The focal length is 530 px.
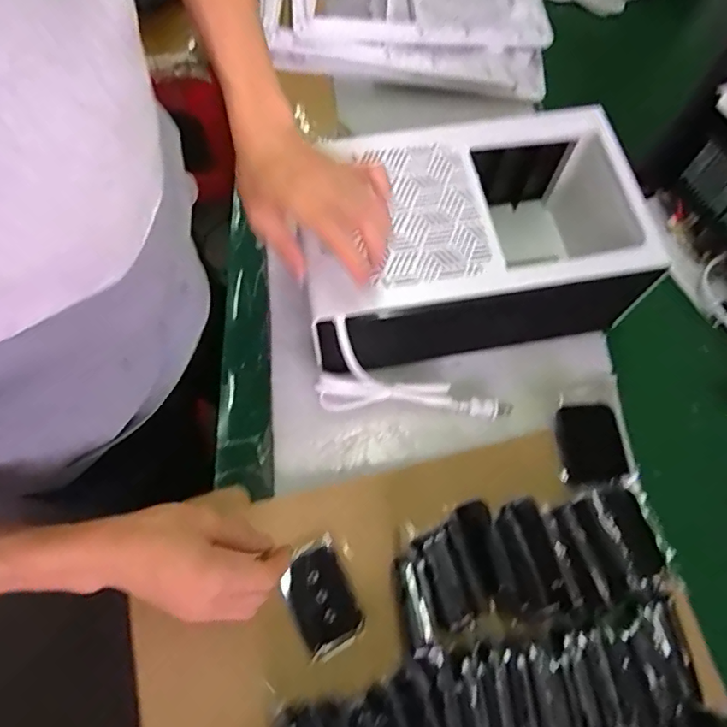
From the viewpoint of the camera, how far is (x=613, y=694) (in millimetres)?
438

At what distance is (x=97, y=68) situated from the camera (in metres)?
0.229

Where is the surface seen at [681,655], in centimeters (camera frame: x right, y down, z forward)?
(26.8, 24.6, 44.9)

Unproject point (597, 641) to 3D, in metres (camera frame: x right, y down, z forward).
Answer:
(0.199, 0.236, 0.452)

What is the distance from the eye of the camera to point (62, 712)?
134.1 cm

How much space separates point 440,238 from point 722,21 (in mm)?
948

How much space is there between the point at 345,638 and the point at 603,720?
219mm

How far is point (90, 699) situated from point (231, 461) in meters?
1.277

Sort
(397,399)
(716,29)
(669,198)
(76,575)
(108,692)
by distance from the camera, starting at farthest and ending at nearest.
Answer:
(108,692) > (716,29) > (669,198) > (397,399) > (76,575)

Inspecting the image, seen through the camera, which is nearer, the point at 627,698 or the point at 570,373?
the point at 627,698

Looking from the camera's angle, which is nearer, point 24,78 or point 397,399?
point 24,78

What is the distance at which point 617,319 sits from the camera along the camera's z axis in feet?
2.039

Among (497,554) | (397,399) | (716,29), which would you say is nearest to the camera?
(497,554)

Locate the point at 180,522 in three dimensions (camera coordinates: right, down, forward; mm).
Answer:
(-137, 118, 397)

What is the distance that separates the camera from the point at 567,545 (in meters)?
0.476

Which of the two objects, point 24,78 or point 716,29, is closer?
point 24,78

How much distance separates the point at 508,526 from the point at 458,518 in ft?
0.148

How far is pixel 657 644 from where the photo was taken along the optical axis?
0.451m

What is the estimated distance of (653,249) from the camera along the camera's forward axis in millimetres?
503

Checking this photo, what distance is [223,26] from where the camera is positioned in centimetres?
40.7

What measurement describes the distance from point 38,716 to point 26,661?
0.137 m

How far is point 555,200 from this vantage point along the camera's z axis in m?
0.675

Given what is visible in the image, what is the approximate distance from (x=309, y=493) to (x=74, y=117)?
409mm
